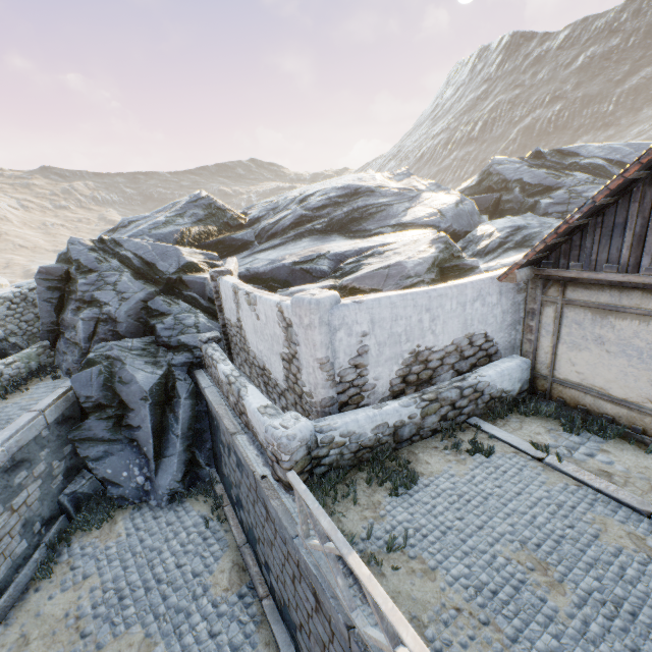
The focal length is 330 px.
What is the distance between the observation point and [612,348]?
605 cm

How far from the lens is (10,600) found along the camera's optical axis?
7586 millimetres

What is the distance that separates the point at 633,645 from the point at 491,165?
26.1m

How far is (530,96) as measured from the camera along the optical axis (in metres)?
79.3

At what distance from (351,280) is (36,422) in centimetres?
987

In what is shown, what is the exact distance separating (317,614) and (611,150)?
2842 centimetres

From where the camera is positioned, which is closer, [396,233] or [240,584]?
[240,584]

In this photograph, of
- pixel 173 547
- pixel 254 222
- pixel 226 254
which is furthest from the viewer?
pixel 254 222

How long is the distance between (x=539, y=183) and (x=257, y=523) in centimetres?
2393

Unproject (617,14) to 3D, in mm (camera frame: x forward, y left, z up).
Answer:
(73000, -65358, 69692)

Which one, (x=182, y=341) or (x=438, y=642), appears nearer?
(x=438, y=642)

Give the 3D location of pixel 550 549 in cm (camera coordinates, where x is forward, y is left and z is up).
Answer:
(439, -302, -301)

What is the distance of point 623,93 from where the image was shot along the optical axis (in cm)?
6550

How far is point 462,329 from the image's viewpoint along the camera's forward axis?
7012 millimetres

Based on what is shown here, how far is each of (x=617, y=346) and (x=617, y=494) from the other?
8.42 ft

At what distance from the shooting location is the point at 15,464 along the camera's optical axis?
27.3 ft

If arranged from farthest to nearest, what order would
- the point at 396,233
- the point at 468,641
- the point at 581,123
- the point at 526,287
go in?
the point at 581,123 → the point at 396,233 → the point at 526,287 → the point at 468,641

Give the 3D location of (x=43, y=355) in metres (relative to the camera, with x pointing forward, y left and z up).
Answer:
(12.87, 11.16, -1.15)

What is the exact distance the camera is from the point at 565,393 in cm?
696

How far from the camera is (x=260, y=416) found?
6395 millimetres

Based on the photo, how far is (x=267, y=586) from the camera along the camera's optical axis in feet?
23.1

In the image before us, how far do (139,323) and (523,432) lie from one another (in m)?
12.0

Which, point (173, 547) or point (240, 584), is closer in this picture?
point (240, 584)
